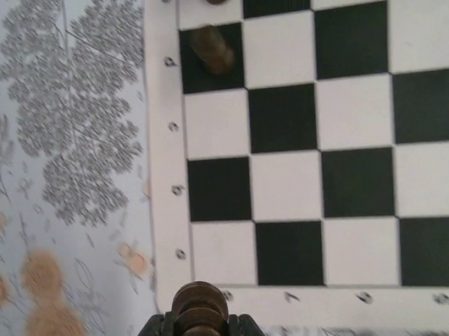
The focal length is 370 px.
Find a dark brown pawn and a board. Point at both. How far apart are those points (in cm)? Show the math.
Dark brown pawn: at (213, 51), depth ≈ 17.5 cm
Board: at (350, 156), depth ≈ 19.4 cm
Difference across the image ≈ 8.8 cm
Depth difference = 19.4 - 17.5 = 1.9 cm
Straight-line distance = √(difference across the image² + depth difference²) = √(8.8² + 1.9²) = 9.0 cm
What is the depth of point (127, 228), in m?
0.225
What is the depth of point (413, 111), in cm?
18.6
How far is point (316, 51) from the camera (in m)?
0.195
